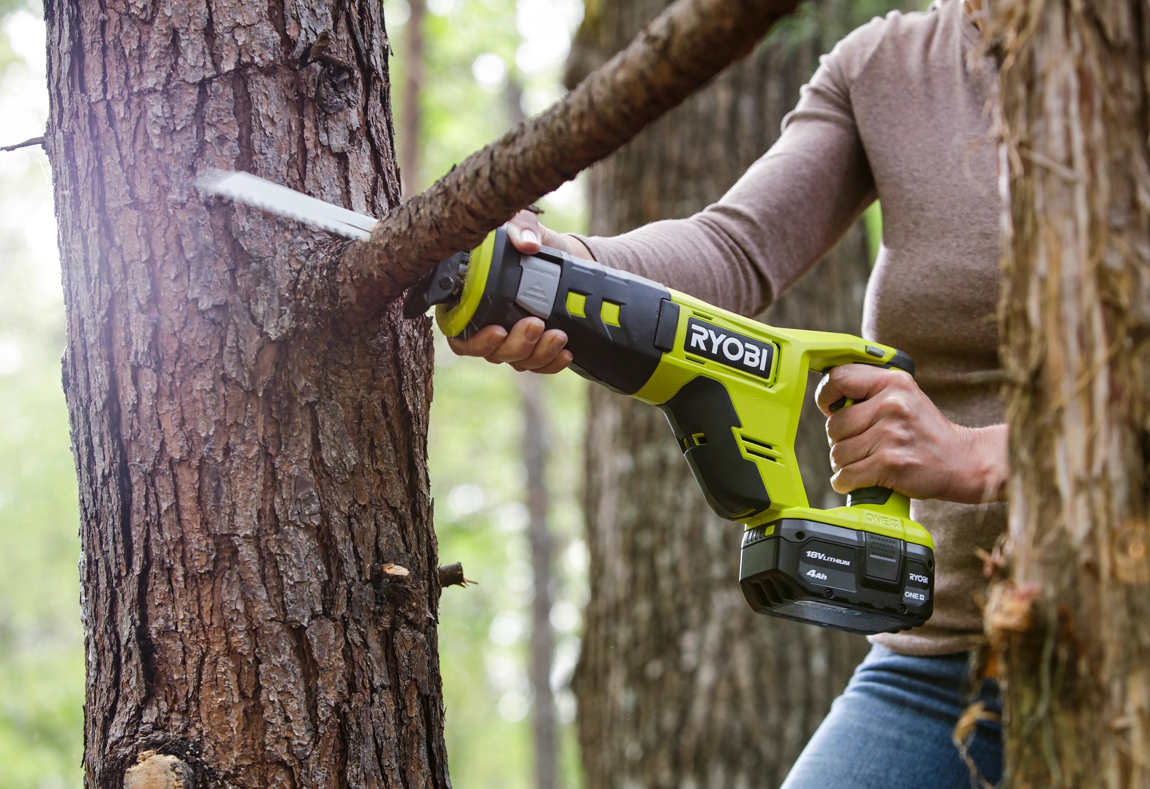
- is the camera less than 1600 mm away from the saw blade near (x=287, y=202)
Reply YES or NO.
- YES
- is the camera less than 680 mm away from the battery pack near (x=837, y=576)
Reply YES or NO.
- NO
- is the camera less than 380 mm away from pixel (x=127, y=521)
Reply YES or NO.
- NO
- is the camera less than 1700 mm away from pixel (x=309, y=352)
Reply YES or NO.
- YES
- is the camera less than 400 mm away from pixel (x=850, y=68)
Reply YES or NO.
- NO
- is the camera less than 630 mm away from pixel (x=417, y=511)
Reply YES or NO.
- NO
